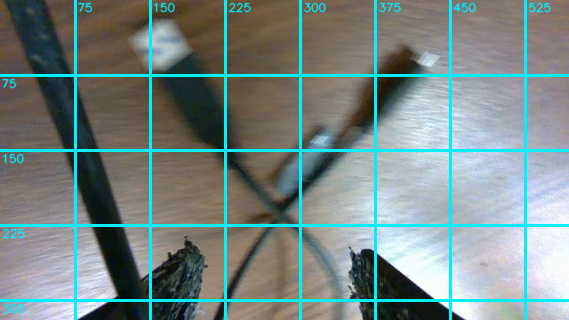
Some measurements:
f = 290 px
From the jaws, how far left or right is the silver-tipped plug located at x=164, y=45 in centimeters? 3.9 left
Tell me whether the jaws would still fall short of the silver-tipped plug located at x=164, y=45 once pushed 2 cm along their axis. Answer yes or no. Yes.
